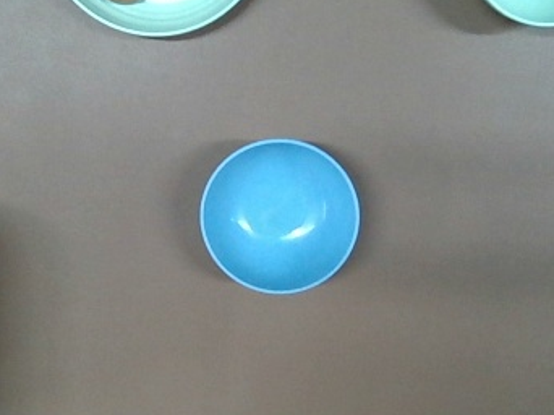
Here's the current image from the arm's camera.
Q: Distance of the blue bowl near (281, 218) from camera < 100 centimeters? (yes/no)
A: Yes
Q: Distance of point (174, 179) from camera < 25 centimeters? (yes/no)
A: No
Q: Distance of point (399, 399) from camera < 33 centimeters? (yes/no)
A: No
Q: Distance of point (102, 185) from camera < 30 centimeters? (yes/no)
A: No
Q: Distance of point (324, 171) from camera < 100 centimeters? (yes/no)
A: Yes
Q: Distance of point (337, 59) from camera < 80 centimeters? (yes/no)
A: Yes
